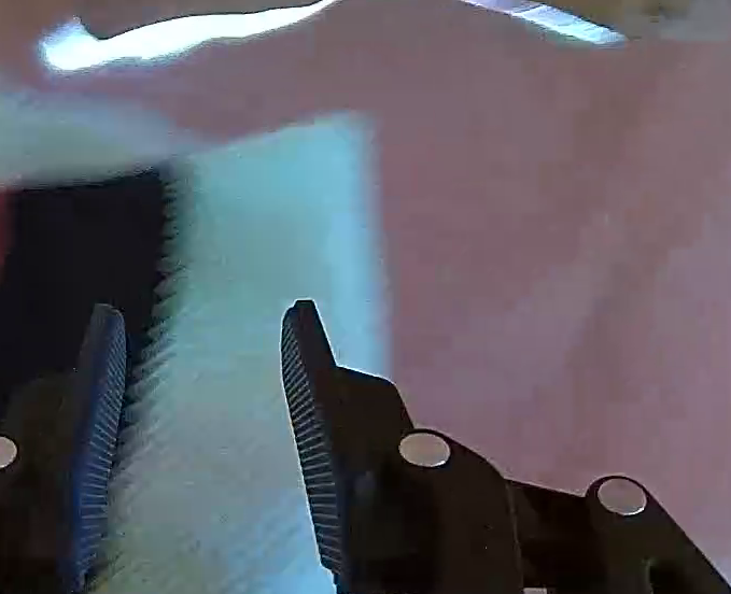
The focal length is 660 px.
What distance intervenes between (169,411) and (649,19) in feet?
0.757

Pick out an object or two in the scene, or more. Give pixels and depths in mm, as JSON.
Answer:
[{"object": "sweater", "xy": [237, 407], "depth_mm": 157}]

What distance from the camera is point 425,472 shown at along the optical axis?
0.086 m

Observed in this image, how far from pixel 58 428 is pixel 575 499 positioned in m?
0.073

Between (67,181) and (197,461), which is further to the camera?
(67,181)

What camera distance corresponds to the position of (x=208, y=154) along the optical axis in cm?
19.4

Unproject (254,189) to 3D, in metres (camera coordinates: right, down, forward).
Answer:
(-0.032, -0.031, 0.188)

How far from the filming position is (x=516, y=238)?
0.194m

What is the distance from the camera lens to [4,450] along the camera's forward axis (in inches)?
3.04

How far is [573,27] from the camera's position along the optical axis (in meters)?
0.240

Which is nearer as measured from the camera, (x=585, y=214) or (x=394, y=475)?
(x=394, y=475)

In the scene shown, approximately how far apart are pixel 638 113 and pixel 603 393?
10.6 cm

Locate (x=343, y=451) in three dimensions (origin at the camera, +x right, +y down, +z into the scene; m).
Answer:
(-0.002, 0.022, 0.092)

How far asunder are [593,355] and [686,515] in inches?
2.07

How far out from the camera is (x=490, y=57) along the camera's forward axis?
0.758 feet

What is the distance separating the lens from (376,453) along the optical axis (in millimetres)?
92

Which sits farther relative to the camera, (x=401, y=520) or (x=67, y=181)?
(x=67, y=181)

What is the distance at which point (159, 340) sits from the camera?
16.3 cm
